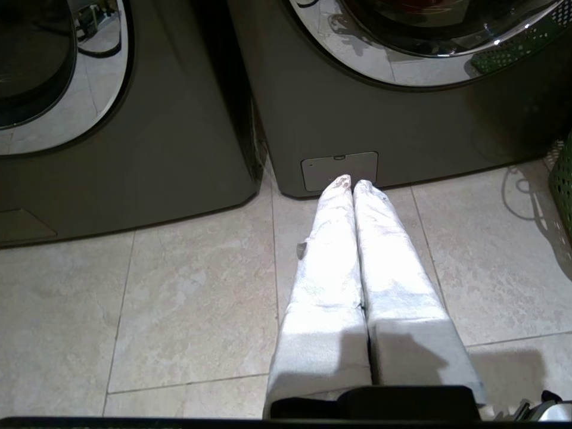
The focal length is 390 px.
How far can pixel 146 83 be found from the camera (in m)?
0.64

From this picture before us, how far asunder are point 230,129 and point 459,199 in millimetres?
524

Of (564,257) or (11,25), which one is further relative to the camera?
(564,257)

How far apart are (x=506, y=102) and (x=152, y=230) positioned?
0.81 metres

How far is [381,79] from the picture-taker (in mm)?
638

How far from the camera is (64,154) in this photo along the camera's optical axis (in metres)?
0.73

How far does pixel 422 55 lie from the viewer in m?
0.61

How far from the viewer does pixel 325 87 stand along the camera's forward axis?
66.2 cm

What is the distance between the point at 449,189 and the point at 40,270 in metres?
0.96

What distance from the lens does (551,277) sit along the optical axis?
73.7 centimetres

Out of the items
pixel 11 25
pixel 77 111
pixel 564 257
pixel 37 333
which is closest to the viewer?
pixel 11 25

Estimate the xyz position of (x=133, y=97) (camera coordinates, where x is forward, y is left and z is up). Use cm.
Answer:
(65.8, 24.8, 19.1)

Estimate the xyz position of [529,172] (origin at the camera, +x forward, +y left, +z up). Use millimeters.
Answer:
(879, -566, 99)

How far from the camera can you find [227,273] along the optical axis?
862 millimetres

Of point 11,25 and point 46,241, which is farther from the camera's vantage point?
point 46,241

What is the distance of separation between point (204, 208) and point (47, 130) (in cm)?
34.5

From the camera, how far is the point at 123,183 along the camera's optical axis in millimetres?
815

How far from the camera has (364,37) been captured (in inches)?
22.80

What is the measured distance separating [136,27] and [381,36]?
13.91 inches

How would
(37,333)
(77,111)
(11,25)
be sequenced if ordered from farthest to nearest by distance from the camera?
(37,333), (77,111), (11,25)

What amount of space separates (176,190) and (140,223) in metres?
0.15

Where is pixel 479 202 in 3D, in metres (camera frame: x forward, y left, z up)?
(0.857, -0.432, 0.029)

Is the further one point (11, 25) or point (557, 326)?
point (557, 326)
